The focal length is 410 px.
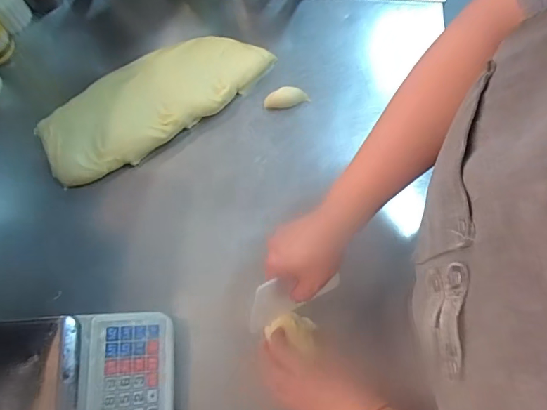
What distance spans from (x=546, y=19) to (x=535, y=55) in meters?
0.023

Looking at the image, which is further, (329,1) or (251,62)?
(329,1)

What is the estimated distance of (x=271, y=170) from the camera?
0.626 m

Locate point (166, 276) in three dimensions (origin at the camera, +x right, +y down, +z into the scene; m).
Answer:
(-0.152, 0.102, 0.584)

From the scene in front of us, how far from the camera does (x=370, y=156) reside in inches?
15.20

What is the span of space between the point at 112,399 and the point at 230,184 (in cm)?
31.7

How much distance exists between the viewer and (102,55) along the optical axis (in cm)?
75.5

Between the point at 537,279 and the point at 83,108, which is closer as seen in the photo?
the point at 537,279

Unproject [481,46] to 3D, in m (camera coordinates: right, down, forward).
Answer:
(0.163, -0.124, 0.321)

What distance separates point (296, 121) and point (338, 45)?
166 mm

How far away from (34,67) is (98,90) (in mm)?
174

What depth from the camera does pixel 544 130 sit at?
19.2 cm

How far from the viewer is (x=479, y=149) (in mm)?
241

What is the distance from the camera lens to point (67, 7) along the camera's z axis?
2.271 ft

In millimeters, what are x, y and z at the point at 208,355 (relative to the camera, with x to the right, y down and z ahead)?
(-91, 211, 574)

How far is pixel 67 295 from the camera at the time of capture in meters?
0.545

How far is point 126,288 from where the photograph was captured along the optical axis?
1.867 ft

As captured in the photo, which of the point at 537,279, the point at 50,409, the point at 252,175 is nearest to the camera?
the point at 537,279

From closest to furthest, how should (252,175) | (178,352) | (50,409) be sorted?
(50,409)
(178,352)
(252,175)

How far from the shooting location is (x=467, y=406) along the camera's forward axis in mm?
221

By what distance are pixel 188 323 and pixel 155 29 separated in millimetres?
523

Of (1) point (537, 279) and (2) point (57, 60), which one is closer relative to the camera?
(1) point (537, 279)

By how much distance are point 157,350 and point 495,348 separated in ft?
1.317
